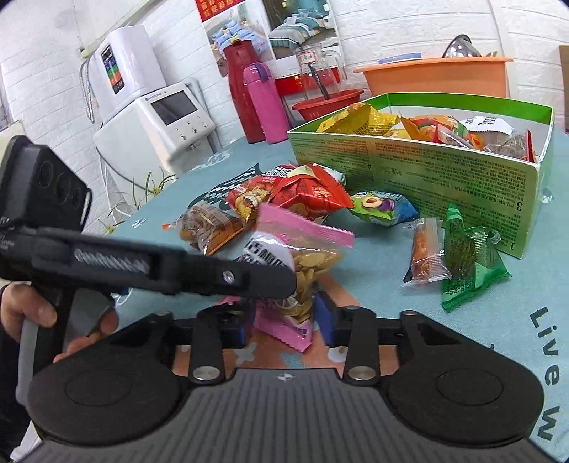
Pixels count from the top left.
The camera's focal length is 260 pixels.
[request] Given 200 mm, is pixel (449,319) nearer the camera than that?
[reply] Yes
[request] Give the depth of pixel (351,271) relative to the camera.
[reply] About 181 mm
[request] How much more depth does pixel (151,237) have than pixel (470,164)?
[reply] About 253 mm
[request] I'd like the distance from the camera to pixel (278,79).
[reply] About 615 mm
[request] Does pixel (341,320) sit beyond the 220 mm mark from the camera?
[reply] No
[request] depth of pixel (371,326)
[reply] About 80 mm
